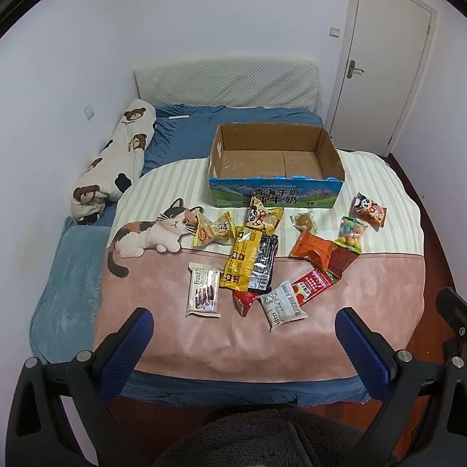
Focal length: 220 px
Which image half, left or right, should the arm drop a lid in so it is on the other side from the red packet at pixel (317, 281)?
Left.
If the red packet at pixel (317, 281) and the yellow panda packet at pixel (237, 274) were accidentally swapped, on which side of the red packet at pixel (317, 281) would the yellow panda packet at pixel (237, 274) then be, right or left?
Right.
